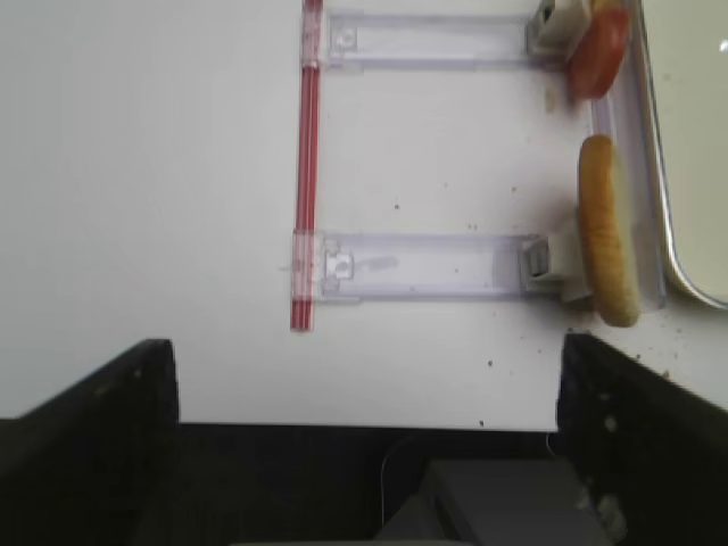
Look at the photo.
Input: If the red strip seen at (302, 307) is dragged toward the tomato slice seen at (595, 63), which side of the red strip seen at (302, 307) leads, left or right?
Output: right
Input: Mirror the photo across its vertical centre line. From the tomato slice seen at (595, 63), which way is the red strip seen at (302, 307) now, left or right?
Output: right
Input: Plotting raw top-origin pixel (x, y) centers on a standard y-up chart, which point sits nearer the chart's bottom, the red strip seen at (302, 307) or the tomato slice seen at (595, 63)?
Output: the tomato slice
Input: If the photo were flipped upside down, which of the red strip seen at (302, 307) or the tomato slice seen at (595, 63) would end up nearer the bottom edge?
Output: the tomato slice
